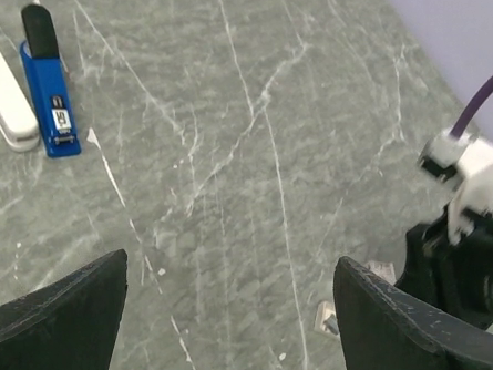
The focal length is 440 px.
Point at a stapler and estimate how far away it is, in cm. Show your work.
Location: (47, 99)
Opposite edges: (28, 4), (64, 156)
Span in pixels = √((64 - 28)² + (156 - 4)²) = 156 px
True span ≈ 15.4 cm
Depth = focal length · true span / span in pixels = 440 · 15.4 / 156 = 43.4 cm
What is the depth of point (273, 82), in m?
0.588
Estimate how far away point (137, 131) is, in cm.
47.8
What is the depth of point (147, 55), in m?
0.531
